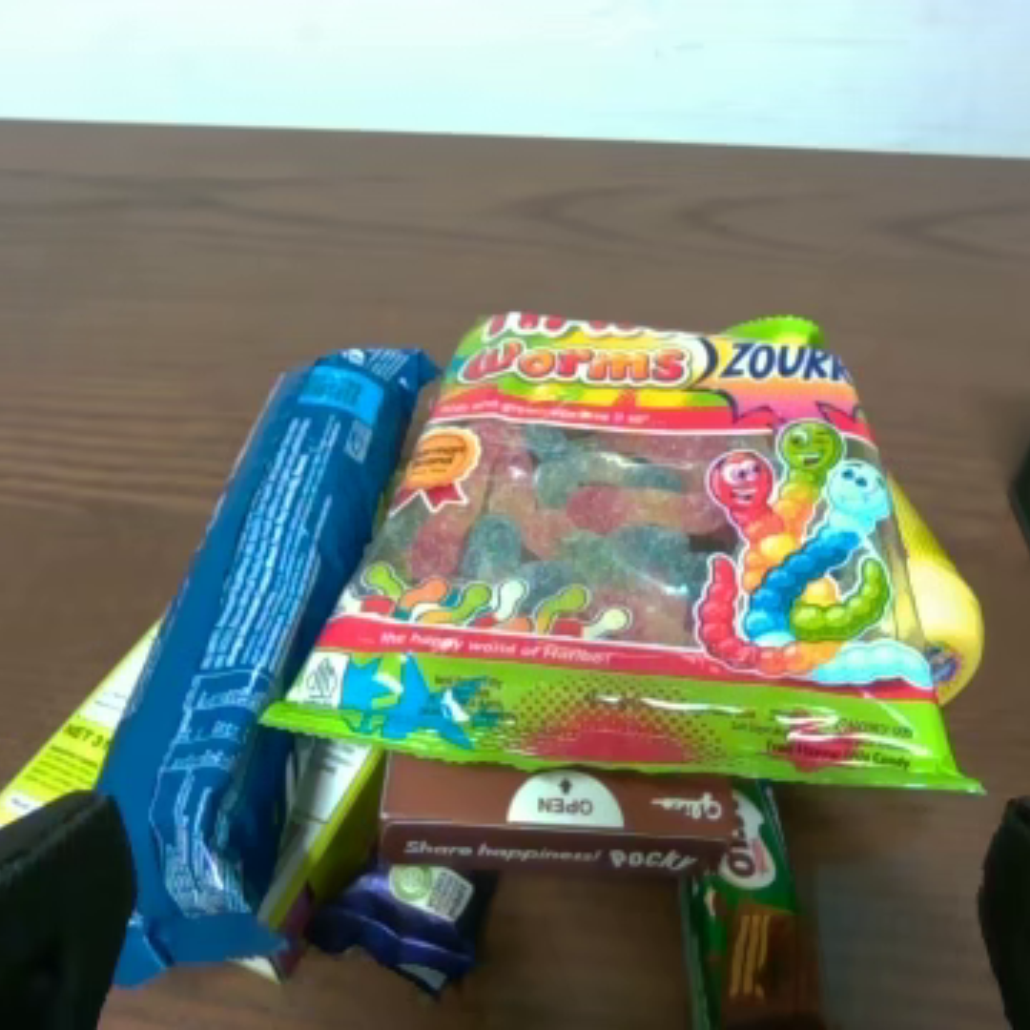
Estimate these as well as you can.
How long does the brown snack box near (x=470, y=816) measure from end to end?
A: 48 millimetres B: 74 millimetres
B
